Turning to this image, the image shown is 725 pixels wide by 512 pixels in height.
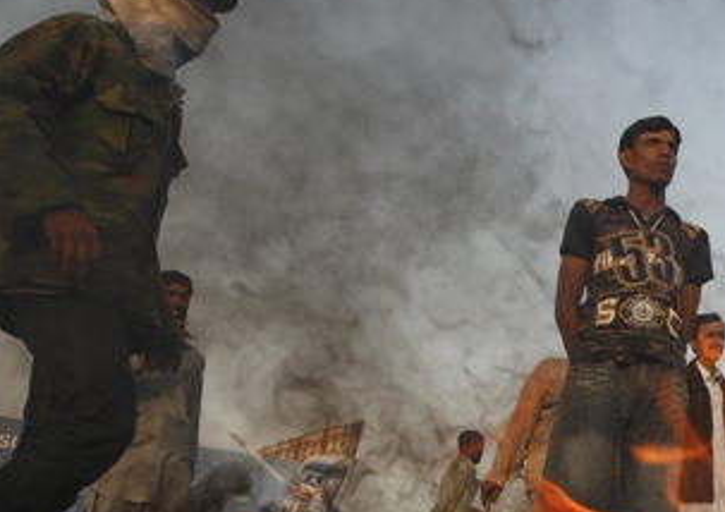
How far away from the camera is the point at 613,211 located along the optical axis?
4951 millimetres

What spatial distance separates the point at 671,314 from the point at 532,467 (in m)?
4.30

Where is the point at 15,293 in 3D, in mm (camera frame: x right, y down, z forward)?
(-1301, 152, 3767)

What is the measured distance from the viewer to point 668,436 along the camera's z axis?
4412 millimetres

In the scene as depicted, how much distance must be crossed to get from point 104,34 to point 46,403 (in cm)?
165

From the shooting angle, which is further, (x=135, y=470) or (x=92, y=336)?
(x=135, y=470)

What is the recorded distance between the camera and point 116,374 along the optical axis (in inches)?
150

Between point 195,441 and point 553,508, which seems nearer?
point 553,508

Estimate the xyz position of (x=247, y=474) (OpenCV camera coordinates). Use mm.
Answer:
(-2265, 4366, 18957)

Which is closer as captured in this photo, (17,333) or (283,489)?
(17,333)

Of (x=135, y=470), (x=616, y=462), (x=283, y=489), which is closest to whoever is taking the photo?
(x=616, y=462)

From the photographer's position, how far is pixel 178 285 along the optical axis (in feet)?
24.5

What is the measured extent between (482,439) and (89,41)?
6385 millimetres

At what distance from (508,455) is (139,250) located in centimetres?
511

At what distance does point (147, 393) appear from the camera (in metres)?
7.22

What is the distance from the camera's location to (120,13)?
4.80 m

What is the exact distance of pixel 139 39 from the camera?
472 centimetres

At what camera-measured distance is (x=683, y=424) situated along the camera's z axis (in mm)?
4468

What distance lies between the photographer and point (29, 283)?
373 centimetres

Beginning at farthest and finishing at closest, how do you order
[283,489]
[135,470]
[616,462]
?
[283,489] → [135,470] → [616,462]

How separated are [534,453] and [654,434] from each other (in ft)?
13.8

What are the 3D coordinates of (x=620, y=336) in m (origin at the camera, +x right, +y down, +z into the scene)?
(1.26, 0.39, 4.55)

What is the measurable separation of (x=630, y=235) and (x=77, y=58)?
2694 millimetres
